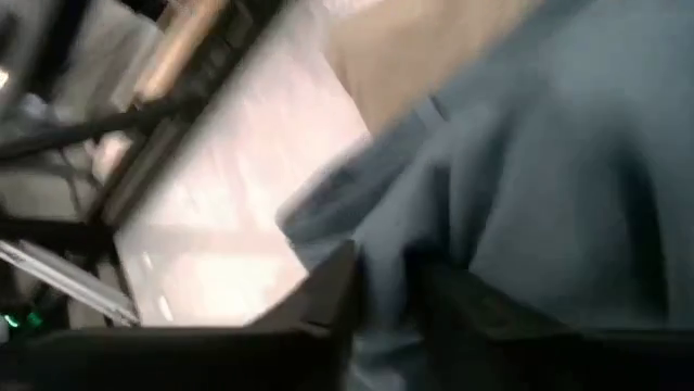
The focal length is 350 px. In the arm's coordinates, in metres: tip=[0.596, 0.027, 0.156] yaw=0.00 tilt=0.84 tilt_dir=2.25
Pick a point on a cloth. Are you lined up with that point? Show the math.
Cloth: pixel (591, 232)
Spot straight below the gripper: (491, 272)
Error right in the picture ≈ 0.055 m
Error up in the picture ≈ 0.007 m
Picture right, in the arm's axes = (cos(yaw), sin(yaw)) = (cos(0.00), sin(0.00)) = (1.000, 0.000)
Picture up, in the arm's axes = (-sin(yaw), cos(yaw)) = (0.000, 1.000)
Move = error right * picture right + error up * picture up = 0.055 * (1.000, 0.000) + 0.007 * (0.000, 1.000) = (0.055, 0.007) m
Target = tip + move = (0.596, 0.027) + (0.055, 0.007) = (0.651, 0.034) m
Distance to move = sqrt(0.055^2 + 0.007^2) = 0.055 m
Lined up (within 0.02 m)? 0.055 >= 0.02, so no
